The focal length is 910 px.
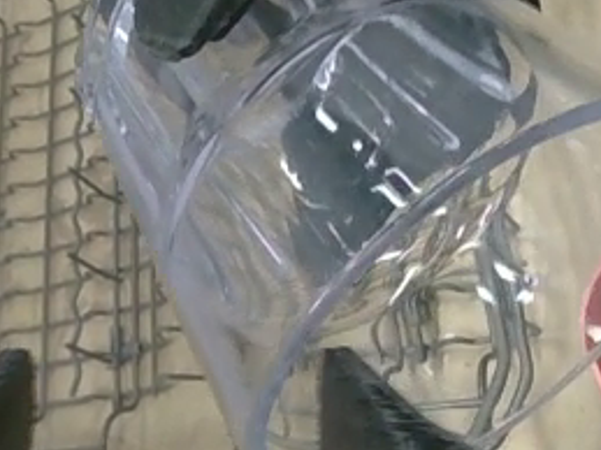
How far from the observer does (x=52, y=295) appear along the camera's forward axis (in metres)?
0.656

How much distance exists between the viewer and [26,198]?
69.5 cm

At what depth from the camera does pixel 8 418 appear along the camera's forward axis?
0.421 ft

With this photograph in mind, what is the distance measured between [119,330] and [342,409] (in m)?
0.510

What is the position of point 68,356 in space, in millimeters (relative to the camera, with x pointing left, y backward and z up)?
(166, -634, -94)

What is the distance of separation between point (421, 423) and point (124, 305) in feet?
1.733

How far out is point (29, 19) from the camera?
74.9 centimetres

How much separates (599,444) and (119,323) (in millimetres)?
319

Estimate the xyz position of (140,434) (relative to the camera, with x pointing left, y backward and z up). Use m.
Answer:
(0.106, -0.588, -0.138)

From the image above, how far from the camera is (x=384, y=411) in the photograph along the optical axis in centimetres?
11.4

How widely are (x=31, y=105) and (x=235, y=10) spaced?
24.64 inches

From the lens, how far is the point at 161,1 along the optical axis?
136mm

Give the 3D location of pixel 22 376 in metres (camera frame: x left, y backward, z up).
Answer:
(0.043, -0.137, -0.024)

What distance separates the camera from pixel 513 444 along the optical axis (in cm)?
47.2

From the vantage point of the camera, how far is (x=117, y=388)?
60.4cm

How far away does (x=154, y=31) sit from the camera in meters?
0.135
